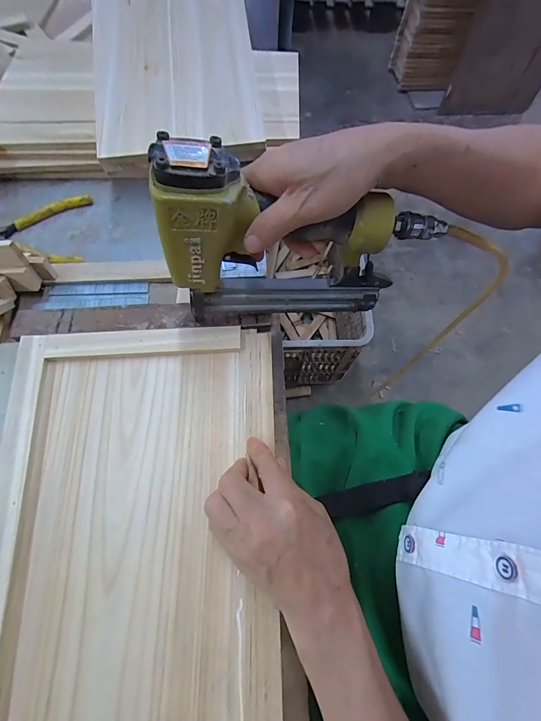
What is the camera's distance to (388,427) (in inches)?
14.75

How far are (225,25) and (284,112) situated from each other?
16.6 cm

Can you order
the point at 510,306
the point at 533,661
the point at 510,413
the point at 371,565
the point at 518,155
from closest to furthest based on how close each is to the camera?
the point at 533,661 → the point at 510,413 → the point at 518,155 → the point at 371,565 → the point at 510,306

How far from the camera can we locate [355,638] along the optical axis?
8.61 inches

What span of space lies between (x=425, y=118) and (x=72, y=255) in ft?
6.486

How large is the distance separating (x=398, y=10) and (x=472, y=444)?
2686mm

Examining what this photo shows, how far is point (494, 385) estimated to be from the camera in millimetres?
1080

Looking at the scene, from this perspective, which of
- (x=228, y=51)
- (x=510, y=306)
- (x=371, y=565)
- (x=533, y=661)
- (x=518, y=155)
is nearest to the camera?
(x=533, y=661)

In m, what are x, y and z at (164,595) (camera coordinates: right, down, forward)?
(-0.087, 0.193, 0.273)

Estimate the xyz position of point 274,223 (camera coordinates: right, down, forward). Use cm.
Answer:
(0.3, -10.2, 24.5)

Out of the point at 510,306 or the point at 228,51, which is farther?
the point at 510,306

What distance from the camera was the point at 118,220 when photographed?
17.32 inches

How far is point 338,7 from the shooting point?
1820 mm

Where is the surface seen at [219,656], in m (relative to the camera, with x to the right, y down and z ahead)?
(-0.039, 0.229, 0.256)

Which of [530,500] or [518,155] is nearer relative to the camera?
[530,500]

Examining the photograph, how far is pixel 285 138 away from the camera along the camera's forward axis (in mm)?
433

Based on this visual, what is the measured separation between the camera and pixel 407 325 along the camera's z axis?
1.149 meters

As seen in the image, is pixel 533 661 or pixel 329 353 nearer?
pixel 533 661

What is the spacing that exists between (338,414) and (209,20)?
598mm

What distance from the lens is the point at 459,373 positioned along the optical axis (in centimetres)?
109.0

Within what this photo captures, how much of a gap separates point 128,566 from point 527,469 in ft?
1.002

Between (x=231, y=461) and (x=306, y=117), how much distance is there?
5.960ft

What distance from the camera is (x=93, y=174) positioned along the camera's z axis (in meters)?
0.454
